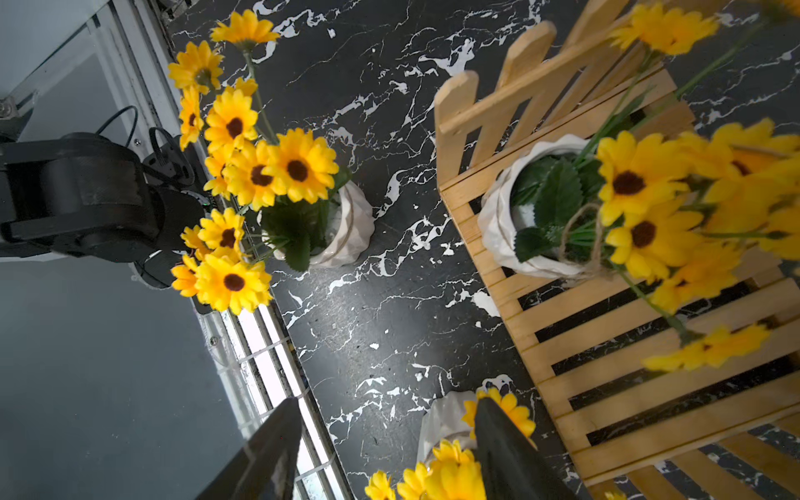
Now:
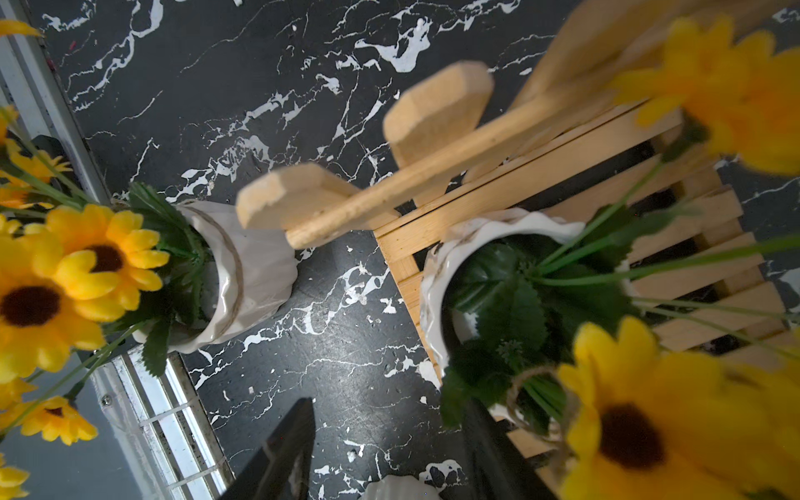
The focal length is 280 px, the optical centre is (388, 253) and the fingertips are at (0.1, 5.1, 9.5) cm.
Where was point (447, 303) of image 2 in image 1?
[511, 202]
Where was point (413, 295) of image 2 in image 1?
[471, 231]
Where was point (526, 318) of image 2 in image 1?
[568, 193]
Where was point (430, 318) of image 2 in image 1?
[500, 209]
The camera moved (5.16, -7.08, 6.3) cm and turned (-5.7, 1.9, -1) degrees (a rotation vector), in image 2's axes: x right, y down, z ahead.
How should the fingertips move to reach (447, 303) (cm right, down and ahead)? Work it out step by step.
Match in image 1: (511, 202)
Lens distortion: small
Corrected for the turn = (511, 202) rotated by (5.7, -1.9, 1) degrees = (504, 176)
Parallax in y = 176 - 303 = -127 px
Pixels from centre = 176 - 253 = -77 px
Depth = (focal length * move down - pixels from centre * move ahead) / parallax = (280 * (-7.08) - (-77) * 6.3) / (-127) = (-1982.4 - (-485.1)) / (-127) = -1497.3 / (-127) = 11.8 cm
Right of the camera = (x - centre x) * depth / focal length = (447 - 388) * 11.8 / 280 = 2.5 cm
Down from the camera = (y - centre y) * depth / focal length = (303 - 253) * 11.8 / 280 = 2.1 cm
From the fingertips = (right, down, depth) - fingertips = (2.5, 2.1, 11.8) - (0.1, 5.1, 9.5) = (2.4, -3.0, 2.3) cm
Between the fingers? no
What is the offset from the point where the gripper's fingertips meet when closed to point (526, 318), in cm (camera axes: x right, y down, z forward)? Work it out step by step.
Match in image 1: (568, 193)
Lens distortion: small
Corrected for the turn = (568, 193) rotated by (5.7, -1.9, 1) degrees = (561, 168)
Parallax in y = 168 - 318 = -150 px
Pixels from centre = 168 - 253 = -85 px
Depth = (focal length * move down - pixels from centre * move ahead) / parallax = (280 * (-7.08) - (-85) * 6.3) / (-150) = (-1982.4 - (-535.5)) / (-150) = -1446.9 / (-150) = 9.6 cm
Right of the camera = (x - centre x) * depth / focal length = (526 - 388) * 9.6 / 280 = 4.7 cm
Down from the camera = (y - centre y) * depth / focal length = (318 - 253) * 9.6 / 280 = 2.2 cm
From the fingertips = (right, down, depth) - fingertips = (4.7, 2.2, 9.6) - (0.1, 5.1, 9.5) = (4.6, -2.9, 0.1) cm
Between the fingers? no
